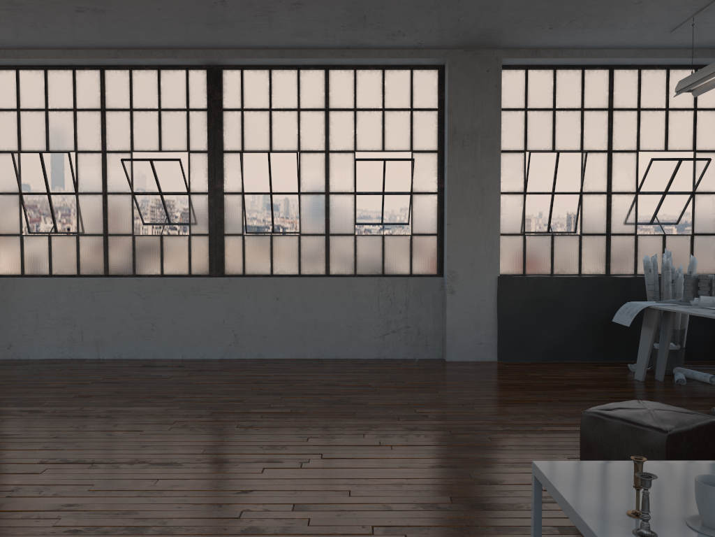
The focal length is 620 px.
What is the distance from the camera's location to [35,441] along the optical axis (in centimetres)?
373

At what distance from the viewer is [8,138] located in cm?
673

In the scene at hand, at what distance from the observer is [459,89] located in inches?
254

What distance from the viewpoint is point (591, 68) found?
6.67 metres

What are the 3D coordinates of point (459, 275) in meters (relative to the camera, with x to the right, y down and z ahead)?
(1.07, -0.11, 6.54)

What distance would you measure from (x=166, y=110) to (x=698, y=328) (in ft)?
20.2

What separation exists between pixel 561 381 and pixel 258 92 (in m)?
4.29

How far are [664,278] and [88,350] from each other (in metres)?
6.08

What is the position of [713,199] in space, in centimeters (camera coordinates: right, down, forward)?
(389, -94, 676)

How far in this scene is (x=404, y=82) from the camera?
6.70m

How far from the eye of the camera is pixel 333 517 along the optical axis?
265 centimetres

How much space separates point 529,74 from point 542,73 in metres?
0.14

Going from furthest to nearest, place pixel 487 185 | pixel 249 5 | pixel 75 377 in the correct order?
pixel 487 185
pixel 75 377
pixel 249 5

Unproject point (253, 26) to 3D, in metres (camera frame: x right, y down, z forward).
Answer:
(-0.98, -2.42, 5.81)

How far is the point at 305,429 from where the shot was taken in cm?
399

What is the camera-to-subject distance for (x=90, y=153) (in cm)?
674

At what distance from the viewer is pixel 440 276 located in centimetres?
677

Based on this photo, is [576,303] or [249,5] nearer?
[249,5]

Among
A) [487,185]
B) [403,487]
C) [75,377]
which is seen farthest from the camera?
[487,185]

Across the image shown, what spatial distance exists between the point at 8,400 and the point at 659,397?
5.10 m

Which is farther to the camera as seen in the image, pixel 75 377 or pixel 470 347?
pixel 470 347

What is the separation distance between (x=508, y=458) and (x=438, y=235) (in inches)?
144
